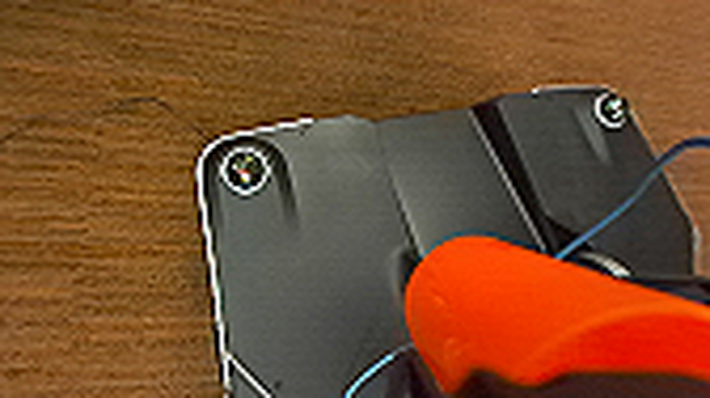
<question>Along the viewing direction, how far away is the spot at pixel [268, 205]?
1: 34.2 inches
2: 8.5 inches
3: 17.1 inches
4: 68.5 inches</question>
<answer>3</answer>
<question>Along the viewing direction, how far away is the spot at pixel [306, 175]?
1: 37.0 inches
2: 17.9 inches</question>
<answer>2</answer>
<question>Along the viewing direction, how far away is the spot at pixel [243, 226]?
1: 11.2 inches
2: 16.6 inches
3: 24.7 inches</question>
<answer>2</answer>
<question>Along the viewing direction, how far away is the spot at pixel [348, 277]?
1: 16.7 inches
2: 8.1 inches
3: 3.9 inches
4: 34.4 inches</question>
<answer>1</answer>
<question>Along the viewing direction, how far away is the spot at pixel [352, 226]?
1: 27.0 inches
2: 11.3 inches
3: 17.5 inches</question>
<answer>3</answer>
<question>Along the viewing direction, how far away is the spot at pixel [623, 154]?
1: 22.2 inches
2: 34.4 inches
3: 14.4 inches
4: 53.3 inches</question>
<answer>1</answer>
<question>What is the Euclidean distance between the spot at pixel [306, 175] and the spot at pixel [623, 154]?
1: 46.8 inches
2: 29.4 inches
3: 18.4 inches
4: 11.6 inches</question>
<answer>3</answer>
